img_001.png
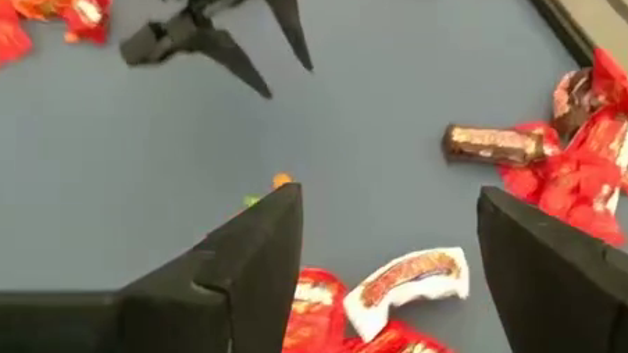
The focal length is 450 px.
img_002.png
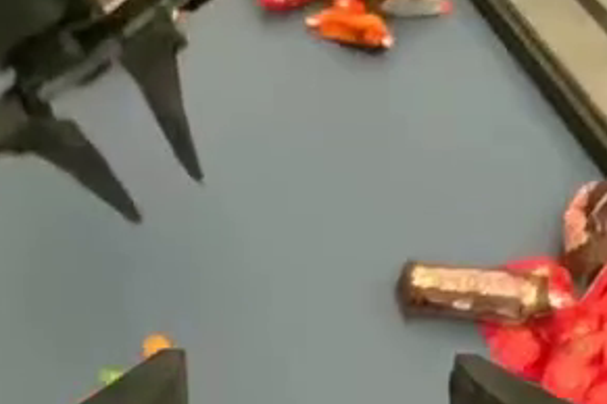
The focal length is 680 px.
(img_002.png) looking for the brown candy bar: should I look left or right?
right
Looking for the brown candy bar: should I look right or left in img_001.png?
right
